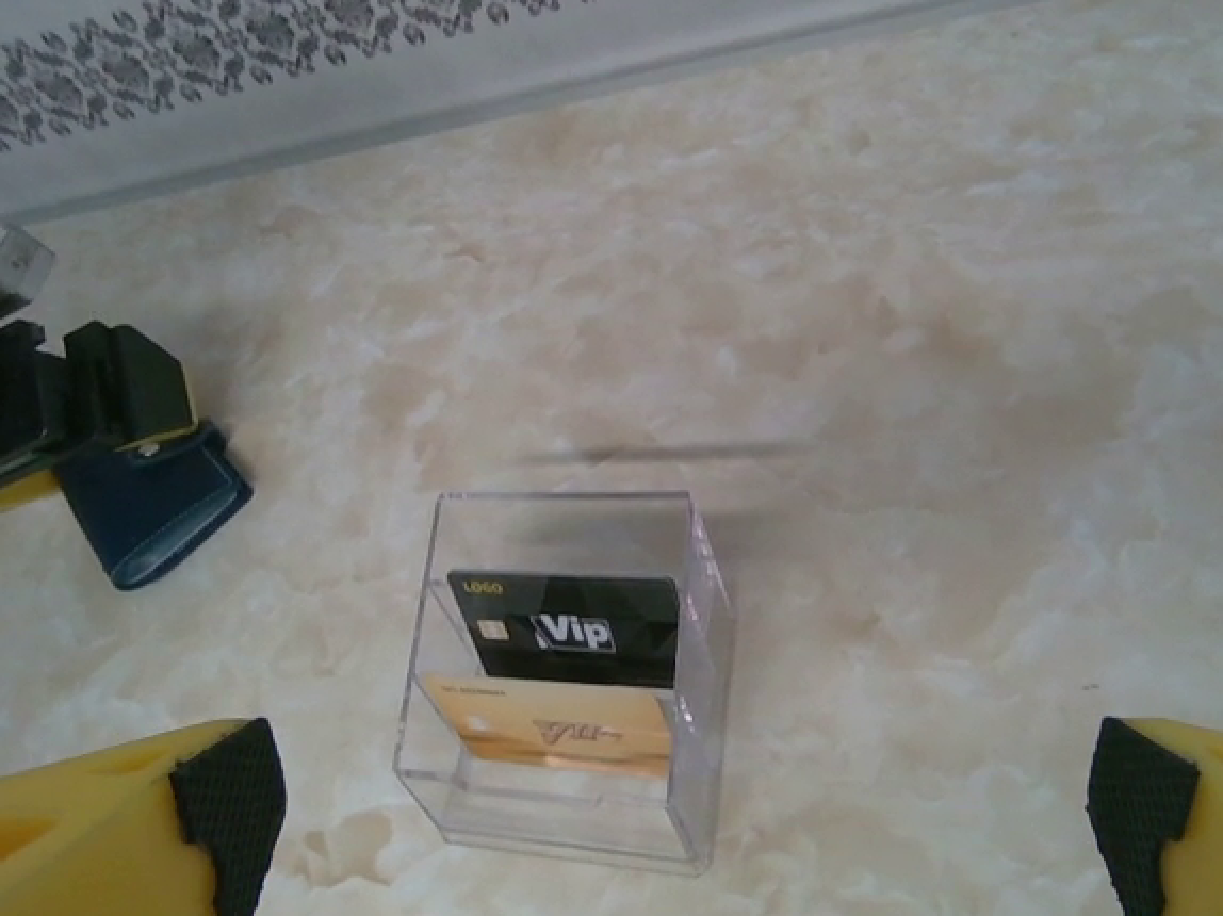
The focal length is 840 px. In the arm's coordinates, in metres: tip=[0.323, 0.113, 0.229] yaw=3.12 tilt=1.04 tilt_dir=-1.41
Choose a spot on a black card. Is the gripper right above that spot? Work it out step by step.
Black card: at (565, 631)
Where the gripper would land: (881, 893)
Gap right in the image: about -0.097 m
Gap up in the image: about 0.083 m
Image right, in the arm's axes = (cos(yaw), sin(yaw)) = (cos(3.12), sin(3.12)) = (-1.000, 0.022)
Image up, in the arm's axes = (-sin(yaw), cos(yaw)) = (-0.022, -1.000)
Move = gap right * image right + gap up * image up = -0.097 * (-1.000, 0.022) + 0.083 * (-0.022, -1.000) = (0.095, -0.085) m
New position = tip + move = (0.323, 0.113) + (0.095, -0.085) = (0.418, 0.028) m
Length of the move = sqrt(0.095^2 + (-0.085)^2) = 0.127 m
Lined up (within 0.02 m)? 0.127 >= 0.02, so no
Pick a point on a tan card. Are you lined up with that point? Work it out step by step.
Tan card: at (544, 729)
Where the gripper would land: (881, 893)
Gap right in the image: about -0.108 m
Gap up in the image: about 0.053 m
Image right, in the arm's axes = (cos(yaw), sin(yaw)) = (cos(3.12), sin(3.12)) = (-1.000, 0.022)
Image up, in the arm's axes = (-sin(yaw), cos(yaw)) = (-0.022, -1.000)
Move = gap right * image right + gap up * image up = -0.108 * (-1.000, 0.022) + 0.053 * (-0.022, -1.000) = (0.107, -0.055) m
New position = tip + move = (0.323, 0.113) + (0.107, -0.055) = (0.430, 0.058) m
Length of the move = sqrt(0.107^2 + (-0.055)^2) = 0.120 m
Lined up (within 0.02 m)? 0.120 >= 0.02, so no
